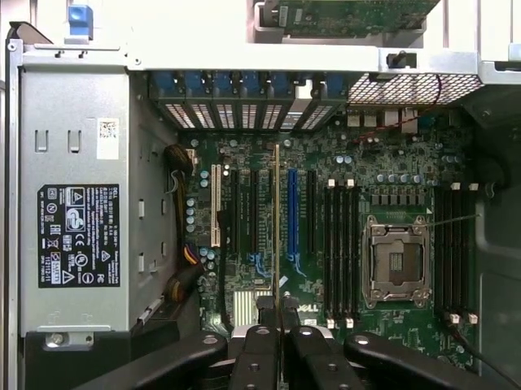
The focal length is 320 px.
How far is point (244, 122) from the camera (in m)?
0.31
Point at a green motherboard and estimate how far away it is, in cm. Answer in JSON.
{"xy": [355, 179], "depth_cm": 35.2}
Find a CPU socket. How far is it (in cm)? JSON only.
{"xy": [395, 249], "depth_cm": 35.0}
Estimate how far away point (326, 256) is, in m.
0.34
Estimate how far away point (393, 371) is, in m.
0.09
